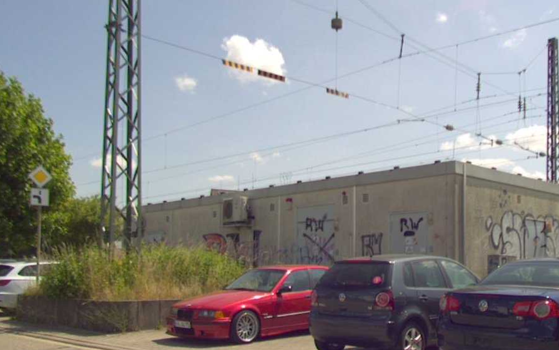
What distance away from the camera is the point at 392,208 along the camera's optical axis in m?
15.0

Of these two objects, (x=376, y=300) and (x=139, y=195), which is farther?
(x=139, y=195)

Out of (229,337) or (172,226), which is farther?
(172,226)

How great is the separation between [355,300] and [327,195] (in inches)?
346

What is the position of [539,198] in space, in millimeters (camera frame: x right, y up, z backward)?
(7015, -587, -16324)

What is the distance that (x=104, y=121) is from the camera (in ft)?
49.6

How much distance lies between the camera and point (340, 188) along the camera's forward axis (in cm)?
1643

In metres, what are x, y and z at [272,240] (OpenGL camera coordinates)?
(-0.16, -1.88, -18.39)

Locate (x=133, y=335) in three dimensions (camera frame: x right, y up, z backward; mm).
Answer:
(-2780, -2994, -11943)

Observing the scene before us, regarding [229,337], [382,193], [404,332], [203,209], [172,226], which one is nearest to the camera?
[404,332]

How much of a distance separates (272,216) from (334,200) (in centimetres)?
257

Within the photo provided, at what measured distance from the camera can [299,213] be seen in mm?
17628

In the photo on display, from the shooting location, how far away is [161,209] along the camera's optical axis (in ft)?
77.1

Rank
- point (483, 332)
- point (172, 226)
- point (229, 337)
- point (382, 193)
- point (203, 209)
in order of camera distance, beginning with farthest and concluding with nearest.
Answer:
point (172, 226)
point (203, 209)
point (382, 193)
point (229, 337)
point (483, 332)

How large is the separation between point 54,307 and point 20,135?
41.4 feet

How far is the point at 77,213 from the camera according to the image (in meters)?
29.6

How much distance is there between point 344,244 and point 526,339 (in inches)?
404

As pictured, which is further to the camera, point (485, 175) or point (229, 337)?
point (485, 175)

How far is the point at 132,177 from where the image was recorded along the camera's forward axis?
15.1 m

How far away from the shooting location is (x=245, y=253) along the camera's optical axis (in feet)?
63.6

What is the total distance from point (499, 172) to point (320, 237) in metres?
4.97

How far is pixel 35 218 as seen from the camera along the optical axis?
25812 mm

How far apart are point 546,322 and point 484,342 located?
70 centimetres
